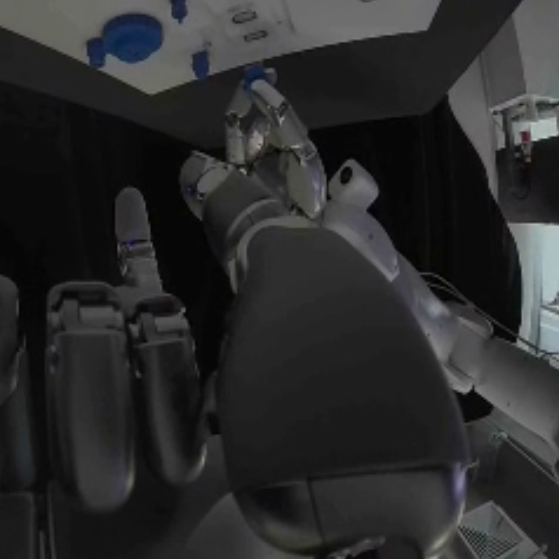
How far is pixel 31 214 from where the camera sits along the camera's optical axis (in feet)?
1.944

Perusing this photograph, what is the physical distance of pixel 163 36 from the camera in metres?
0.269

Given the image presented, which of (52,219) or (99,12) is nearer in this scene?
(99,12)

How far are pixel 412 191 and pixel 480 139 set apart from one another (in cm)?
57.1

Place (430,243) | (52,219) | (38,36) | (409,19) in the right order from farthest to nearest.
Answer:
(430,243) → (52,219) → (409,19) → (38,36)

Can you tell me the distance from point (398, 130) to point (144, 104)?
1.210 m

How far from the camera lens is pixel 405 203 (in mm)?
1333

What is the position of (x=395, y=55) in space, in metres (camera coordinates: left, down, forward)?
(-0.175, -0.246, 0.393)

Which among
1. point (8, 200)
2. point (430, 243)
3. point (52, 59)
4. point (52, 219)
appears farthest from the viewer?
point (430, 243)

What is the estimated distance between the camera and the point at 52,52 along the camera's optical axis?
0.238 m

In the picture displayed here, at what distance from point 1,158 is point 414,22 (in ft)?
2.708

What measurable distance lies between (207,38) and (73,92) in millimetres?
214

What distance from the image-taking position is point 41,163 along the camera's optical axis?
61.3 centimetres

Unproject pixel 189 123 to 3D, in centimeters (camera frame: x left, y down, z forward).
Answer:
(17.9, -25.8, 59.3)

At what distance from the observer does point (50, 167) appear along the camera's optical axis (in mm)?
641

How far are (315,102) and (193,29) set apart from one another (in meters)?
0.345

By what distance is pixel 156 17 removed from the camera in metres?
0.237

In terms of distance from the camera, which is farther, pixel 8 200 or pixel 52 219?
pixel 52 219

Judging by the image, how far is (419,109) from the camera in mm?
651

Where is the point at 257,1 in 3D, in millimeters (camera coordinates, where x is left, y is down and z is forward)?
(11, -201, 241)

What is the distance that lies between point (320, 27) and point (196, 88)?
0.216m

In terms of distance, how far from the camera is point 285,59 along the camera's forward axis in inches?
15.16

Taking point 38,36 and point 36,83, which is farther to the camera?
point 36,83
